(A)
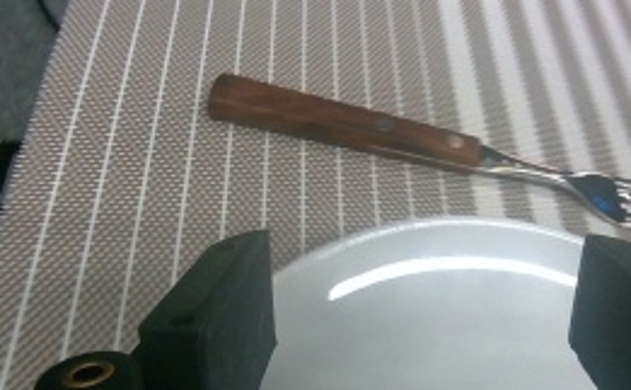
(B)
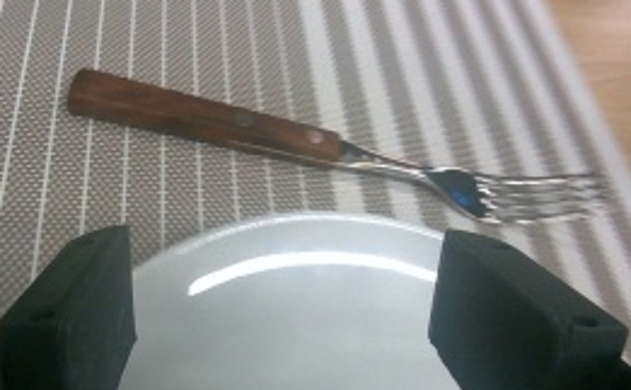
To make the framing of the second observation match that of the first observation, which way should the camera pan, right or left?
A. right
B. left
B
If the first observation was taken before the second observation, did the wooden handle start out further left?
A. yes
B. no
B
